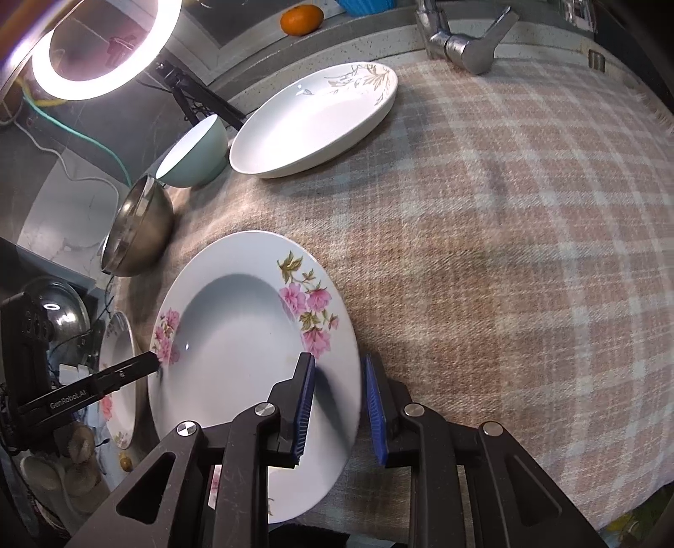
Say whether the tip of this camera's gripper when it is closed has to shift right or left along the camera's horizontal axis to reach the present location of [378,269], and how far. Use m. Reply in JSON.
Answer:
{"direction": "right", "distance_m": 0.022}

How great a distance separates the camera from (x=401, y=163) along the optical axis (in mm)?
167

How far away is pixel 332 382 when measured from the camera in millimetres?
115

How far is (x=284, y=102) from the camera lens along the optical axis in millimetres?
246

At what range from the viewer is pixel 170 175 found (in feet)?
0.762

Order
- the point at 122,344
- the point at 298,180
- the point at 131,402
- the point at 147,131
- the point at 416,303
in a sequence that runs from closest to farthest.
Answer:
the point at 416,303, the point at 298,180, the point at 131,402, the point at 122,344, the point at 147,131

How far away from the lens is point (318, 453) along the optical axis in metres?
0.107

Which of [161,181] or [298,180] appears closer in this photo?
[298,180]

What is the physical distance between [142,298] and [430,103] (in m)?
0.411

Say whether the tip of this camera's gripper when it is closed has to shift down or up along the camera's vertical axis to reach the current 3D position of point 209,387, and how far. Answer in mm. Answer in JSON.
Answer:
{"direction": "down", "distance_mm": 36}

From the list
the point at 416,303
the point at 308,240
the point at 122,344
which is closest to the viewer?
the point at 416,303

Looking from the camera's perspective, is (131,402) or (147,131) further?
(147,131)

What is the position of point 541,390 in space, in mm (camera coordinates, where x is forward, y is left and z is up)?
(93, -101, -48)

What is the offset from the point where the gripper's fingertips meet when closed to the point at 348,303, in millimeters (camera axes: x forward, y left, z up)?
(24, -5, 30)

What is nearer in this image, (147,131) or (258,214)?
(258,214)

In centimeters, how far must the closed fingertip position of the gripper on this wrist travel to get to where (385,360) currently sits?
2.4

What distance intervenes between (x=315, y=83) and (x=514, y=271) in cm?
29.2

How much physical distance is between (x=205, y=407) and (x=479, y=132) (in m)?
0.297

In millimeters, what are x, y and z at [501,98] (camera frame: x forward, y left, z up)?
(147, -144, 173)

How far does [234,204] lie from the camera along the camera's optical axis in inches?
9.23

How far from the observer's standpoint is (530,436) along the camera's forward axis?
88mm

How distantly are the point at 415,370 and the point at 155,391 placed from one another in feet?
0.695

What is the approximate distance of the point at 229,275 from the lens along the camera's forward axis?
173 millimetres

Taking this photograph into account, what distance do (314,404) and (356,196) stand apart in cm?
13.6

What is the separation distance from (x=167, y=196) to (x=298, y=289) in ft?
0.879

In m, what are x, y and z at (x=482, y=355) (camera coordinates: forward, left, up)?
(0.113, -0.071, -0.031)

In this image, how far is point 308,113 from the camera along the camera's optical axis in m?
0.242
